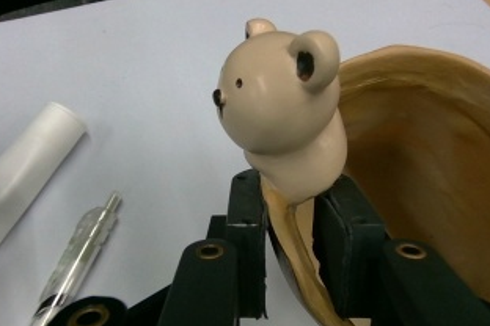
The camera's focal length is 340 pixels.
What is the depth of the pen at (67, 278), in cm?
15.8
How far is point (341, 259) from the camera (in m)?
0.075
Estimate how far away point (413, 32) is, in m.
0.246
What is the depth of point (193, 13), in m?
0.256
